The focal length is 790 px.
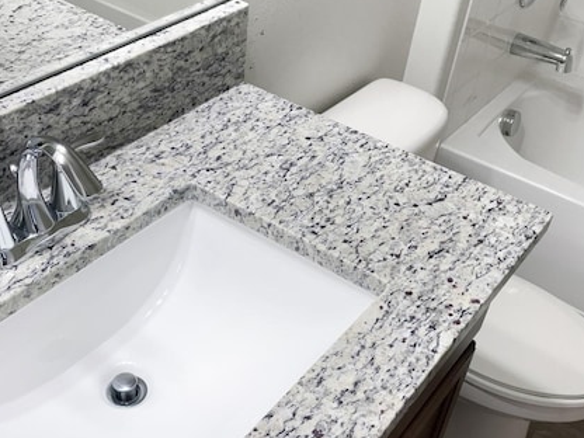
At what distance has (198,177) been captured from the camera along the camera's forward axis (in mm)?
1088

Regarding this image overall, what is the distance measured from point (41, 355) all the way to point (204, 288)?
0.24 m

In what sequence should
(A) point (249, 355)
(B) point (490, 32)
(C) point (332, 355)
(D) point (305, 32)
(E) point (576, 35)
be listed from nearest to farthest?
(C) point (332, 355)
(A) point (249, 355)
(D) point (305, 32)
(B) point (490, 32)
(E) point (576, 35)

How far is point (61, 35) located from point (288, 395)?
1.90 feet

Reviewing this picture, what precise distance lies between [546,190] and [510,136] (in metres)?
0.41

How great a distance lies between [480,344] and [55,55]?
1.03m

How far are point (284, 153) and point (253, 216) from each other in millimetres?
158

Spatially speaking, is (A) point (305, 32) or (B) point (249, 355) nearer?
(B) point (249, 355)

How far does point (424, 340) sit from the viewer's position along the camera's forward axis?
88 cm

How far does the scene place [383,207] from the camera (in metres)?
1.07

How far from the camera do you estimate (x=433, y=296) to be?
3.08 ft

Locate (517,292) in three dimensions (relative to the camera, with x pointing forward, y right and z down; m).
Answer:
(1.74, 0.49, 0.16)

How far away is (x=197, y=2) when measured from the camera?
4.05 ft

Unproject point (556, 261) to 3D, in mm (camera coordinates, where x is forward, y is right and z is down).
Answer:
(2087, 692, 113)

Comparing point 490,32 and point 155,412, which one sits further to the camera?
point 490,32

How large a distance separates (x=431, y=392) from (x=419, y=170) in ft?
1.04

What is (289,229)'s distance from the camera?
101 centimetres

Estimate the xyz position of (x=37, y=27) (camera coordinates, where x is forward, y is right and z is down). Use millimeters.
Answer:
(1021, -330, -248)

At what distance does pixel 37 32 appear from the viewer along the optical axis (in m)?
1.03

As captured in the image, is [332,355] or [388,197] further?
[388,197]

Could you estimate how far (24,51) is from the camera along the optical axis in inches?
39.9

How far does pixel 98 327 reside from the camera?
39.5 inches

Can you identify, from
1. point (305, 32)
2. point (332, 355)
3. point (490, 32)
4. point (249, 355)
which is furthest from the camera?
point (490, 32)
